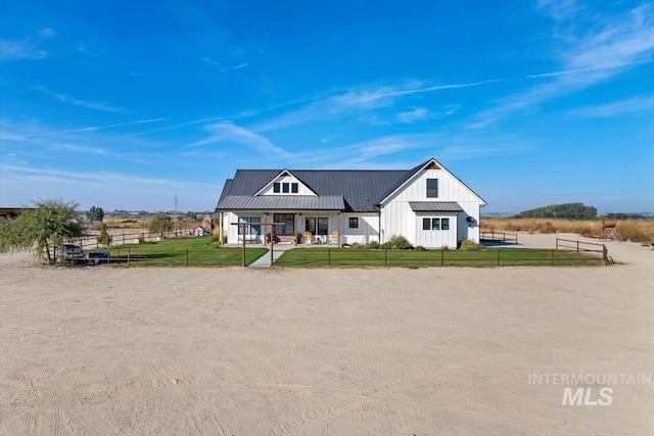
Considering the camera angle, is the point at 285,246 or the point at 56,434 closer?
the point at 56,434

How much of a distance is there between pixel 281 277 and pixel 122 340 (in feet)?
28.3

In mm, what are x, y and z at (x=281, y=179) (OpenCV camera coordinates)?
(-4110, -3510, 32531)

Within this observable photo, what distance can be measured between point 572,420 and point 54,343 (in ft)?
34.5

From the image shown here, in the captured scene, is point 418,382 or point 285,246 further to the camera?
point 285,246

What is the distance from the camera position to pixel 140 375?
6801 mm

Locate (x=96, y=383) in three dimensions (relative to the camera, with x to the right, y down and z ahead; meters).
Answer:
(-4.17, 3.00, 6.52)

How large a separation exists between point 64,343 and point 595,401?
10861mm

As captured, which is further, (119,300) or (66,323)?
(119,300)

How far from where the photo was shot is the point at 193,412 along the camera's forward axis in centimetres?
563

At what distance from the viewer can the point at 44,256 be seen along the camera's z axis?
861 inches

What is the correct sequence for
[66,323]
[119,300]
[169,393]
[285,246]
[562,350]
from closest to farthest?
1. [169,393]
2. [562,350]
3. [66,323]
4. [119,300]
5. [285,246]

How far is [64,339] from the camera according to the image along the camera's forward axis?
8672mm

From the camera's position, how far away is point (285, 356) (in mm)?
7691

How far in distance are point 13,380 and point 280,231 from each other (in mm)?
25082

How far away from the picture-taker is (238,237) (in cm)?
3141

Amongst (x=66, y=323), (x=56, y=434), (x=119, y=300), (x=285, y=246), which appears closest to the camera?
(x=56, y=434)

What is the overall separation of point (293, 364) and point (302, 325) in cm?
245

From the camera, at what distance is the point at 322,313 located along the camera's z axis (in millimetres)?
10859

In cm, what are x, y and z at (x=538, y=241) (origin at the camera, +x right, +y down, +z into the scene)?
(2296, 256, 3916)

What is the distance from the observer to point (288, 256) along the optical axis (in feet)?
76.3

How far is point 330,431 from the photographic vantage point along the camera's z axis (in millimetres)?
5184

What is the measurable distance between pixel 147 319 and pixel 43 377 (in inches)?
142
